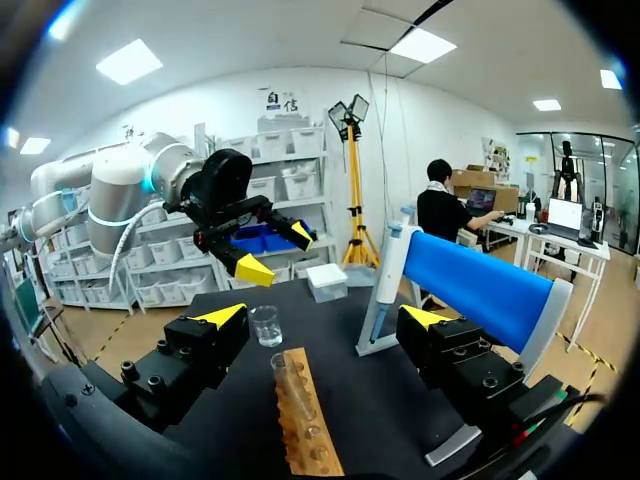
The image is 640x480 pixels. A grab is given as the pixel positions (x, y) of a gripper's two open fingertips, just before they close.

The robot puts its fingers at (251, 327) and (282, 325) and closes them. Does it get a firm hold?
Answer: Yes

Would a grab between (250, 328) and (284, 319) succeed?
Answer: Yes

